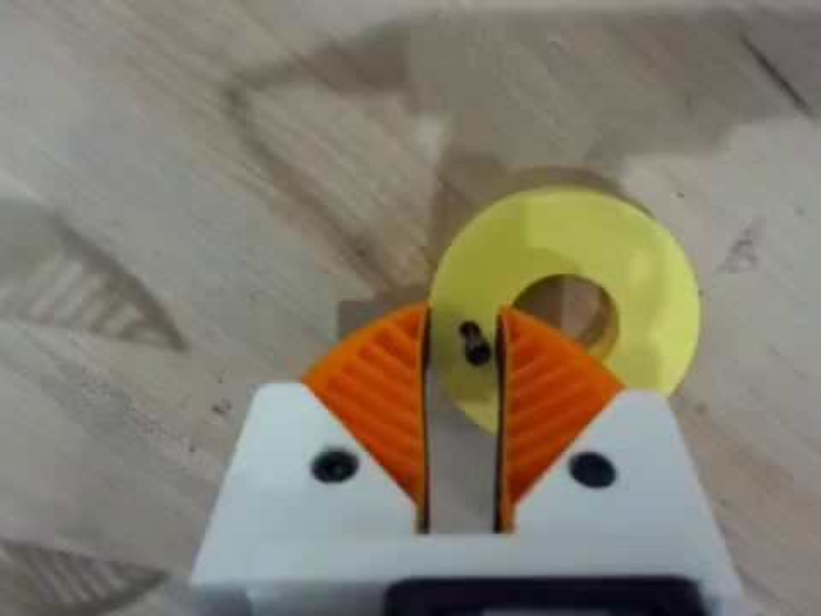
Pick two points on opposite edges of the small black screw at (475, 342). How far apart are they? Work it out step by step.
Real size ≈ 1.3 cm
Edge pixels: (471, 322), (480, 364)
Size in the image = √((480 - 471)² + (364 - 322)²) = 43 px
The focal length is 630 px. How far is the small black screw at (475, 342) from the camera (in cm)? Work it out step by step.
Depth = focal length · real size / size in the image = 630 · 1.3 / 43 = 19.0 cm
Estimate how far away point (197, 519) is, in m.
0.247
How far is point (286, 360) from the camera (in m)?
0.227
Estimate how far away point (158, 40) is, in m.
0.196
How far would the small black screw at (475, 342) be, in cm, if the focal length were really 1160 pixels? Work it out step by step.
Depth = focal length · real size / size in the image = 1160 · 1.3 / 43 = 35.1 cm
